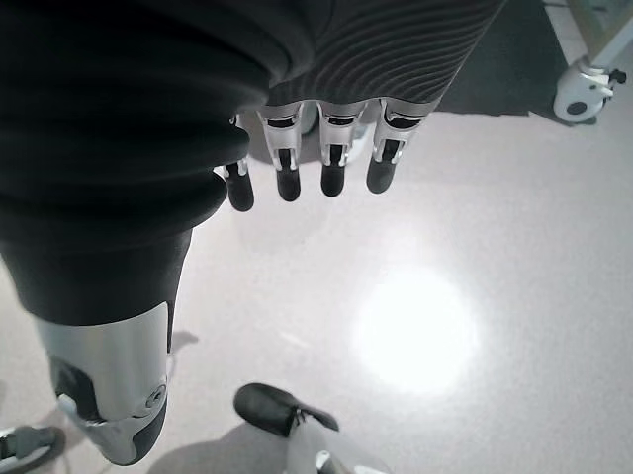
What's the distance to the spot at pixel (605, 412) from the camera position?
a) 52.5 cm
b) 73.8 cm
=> a
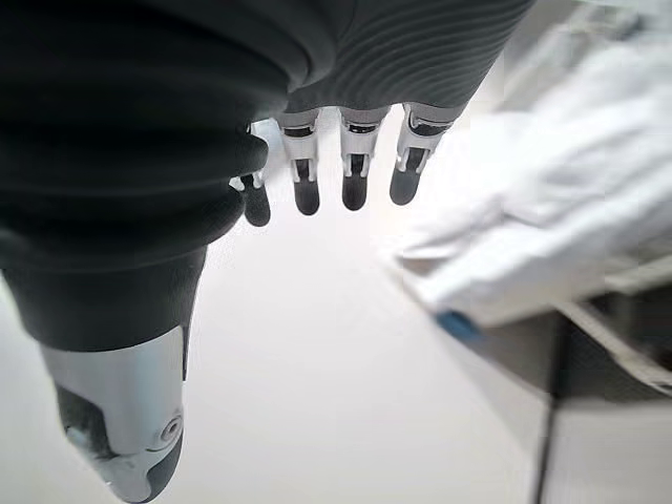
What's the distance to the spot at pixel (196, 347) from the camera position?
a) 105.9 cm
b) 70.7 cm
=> b
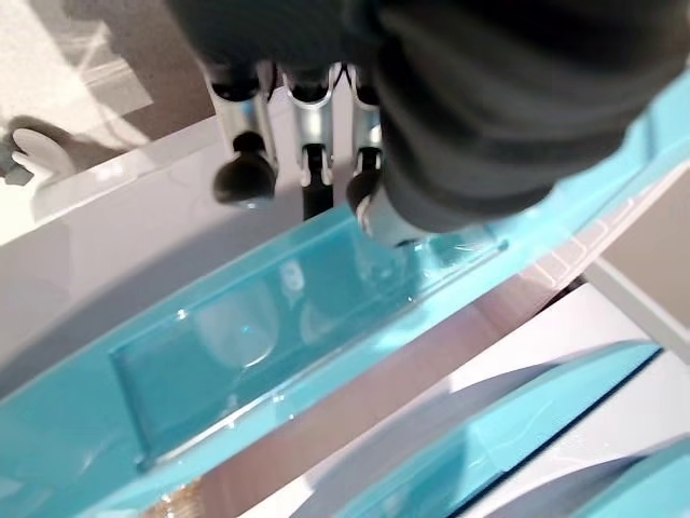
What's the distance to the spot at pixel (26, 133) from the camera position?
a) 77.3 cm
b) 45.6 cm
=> b
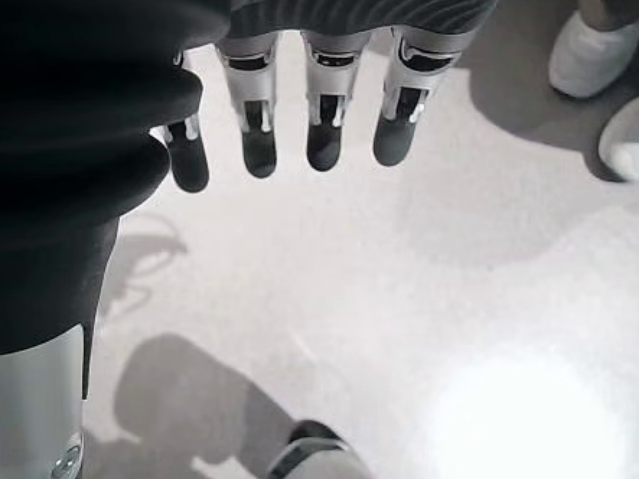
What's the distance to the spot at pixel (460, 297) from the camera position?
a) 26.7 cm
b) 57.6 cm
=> b
